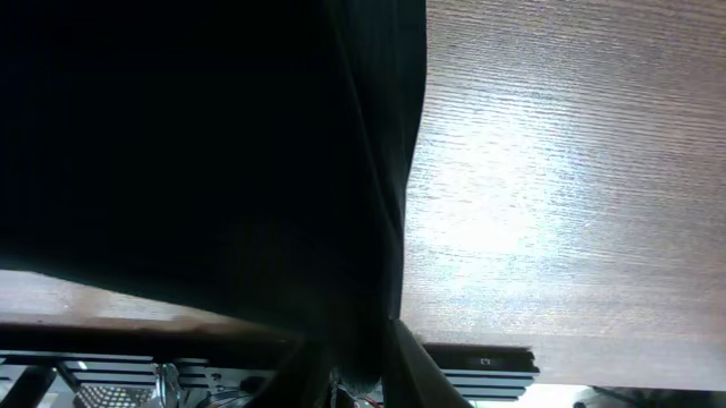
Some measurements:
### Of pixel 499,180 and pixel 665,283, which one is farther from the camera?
Pixel 665,283.

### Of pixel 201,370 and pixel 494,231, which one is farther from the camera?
Pixel 201,370.

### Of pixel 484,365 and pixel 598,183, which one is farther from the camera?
Pixel 484,365.

